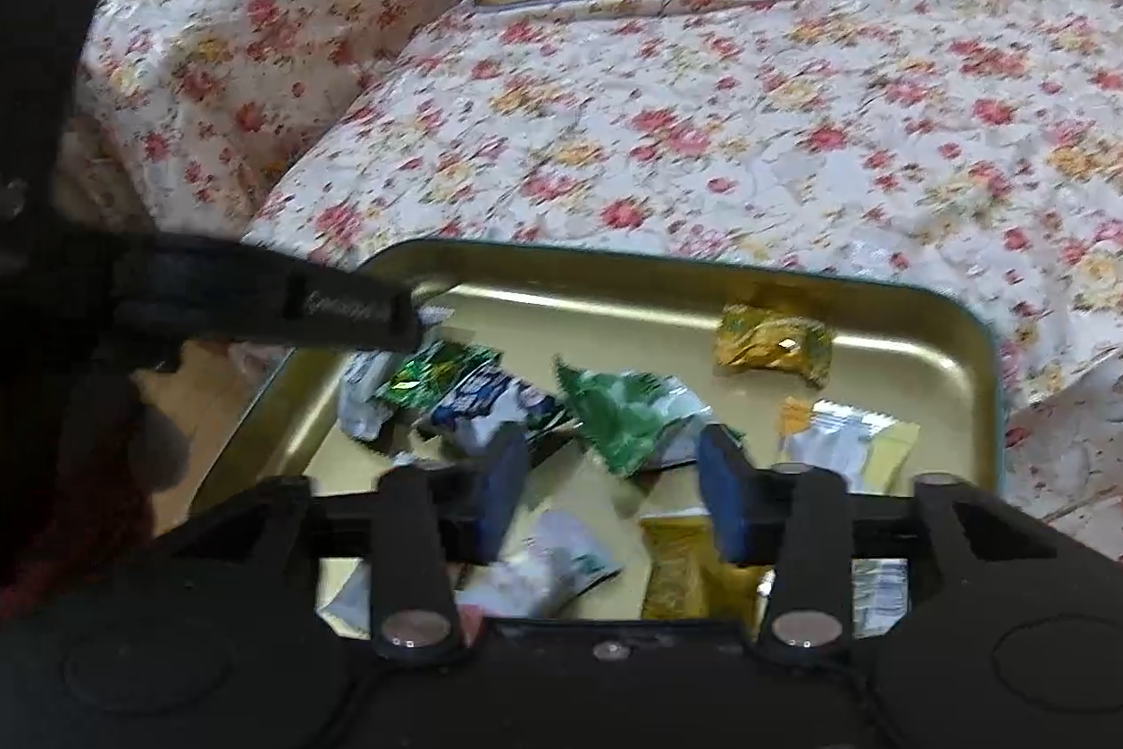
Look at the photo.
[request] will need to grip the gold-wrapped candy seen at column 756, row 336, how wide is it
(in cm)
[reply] 2.4cm
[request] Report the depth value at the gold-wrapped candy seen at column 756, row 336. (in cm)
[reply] 28.4cm
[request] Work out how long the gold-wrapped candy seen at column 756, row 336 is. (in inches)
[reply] 2.0in
